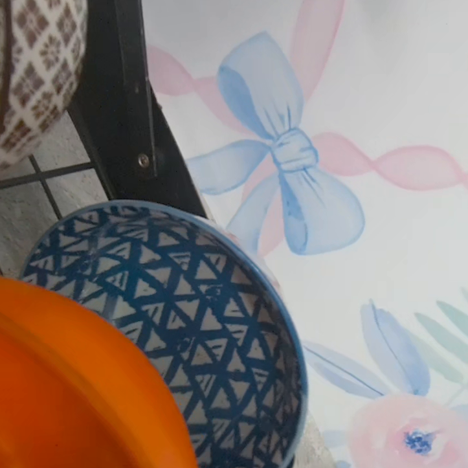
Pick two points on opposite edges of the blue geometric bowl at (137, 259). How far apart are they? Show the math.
Actual size: about 10.7 cm
Opposite edges: (87, 207), (289, 460)
Size in the image = sqrt((289 - 87)^2 + (460 - 207)^2) = 324 px
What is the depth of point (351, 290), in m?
0.333
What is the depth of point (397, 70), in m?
0.258
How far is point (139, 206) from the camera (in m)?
0.138
